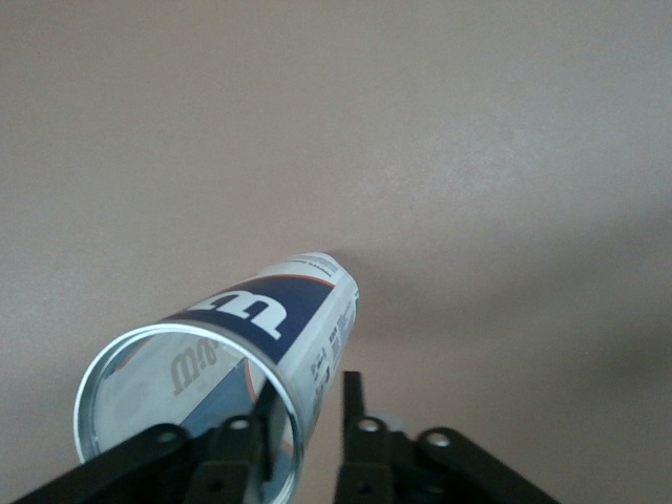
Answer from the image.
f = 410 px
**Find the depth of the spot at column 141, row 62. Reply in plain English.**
The spot at column 141, row 62 appears at a camera distance of 32.5 centimetres.

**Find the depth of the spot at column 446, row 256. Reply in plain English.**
The spot at column 446, row 256 appears at a camera distance of 34.5 centimetres.

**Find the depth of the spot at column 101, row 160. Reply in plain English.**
The spot at column 101, row 160 appears at a camera distance of 32.0 centimetres.

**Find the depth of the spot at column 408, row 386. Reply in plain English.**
The spot at column 408, row 386 appears at a camera distance of 33.9 centimetres.

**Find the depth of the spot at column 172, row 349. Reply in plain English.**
The spot at column 172, row 349 appears at a camera distance of 17.9 centimetres.

